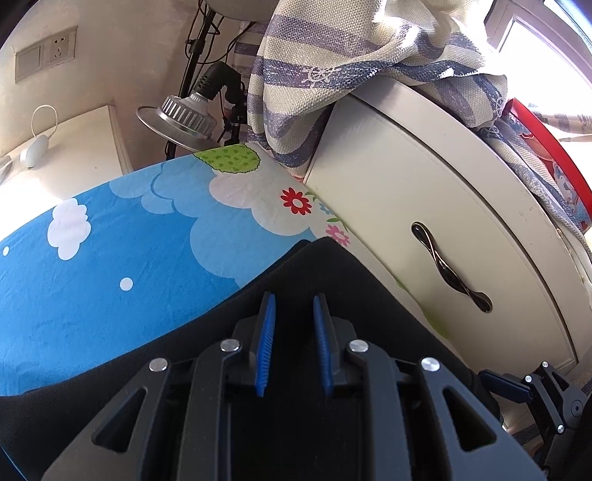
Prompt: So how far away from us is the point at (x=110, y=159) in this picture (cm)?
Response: Measured from the camera, the point at (x=110, y=159) is 26.6 cm away.

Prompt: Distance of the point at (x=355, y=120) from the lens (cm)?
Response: The camera sees the point at (x=355, y=120) at a depth of 22.1 cm.

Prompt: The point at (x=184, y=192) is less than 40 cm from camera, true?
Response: yes

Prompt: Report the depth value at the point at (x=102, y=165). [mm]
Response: From the viewpoint of this photo, the point at (x=102, y=165) is 255 mm away.

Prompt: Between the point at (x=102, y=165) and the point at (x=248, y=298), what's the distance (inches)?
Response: Measured in 3D, the distance from the point at (x=102, y=165) to the point at (x=248, y=298) is 13.3 in.

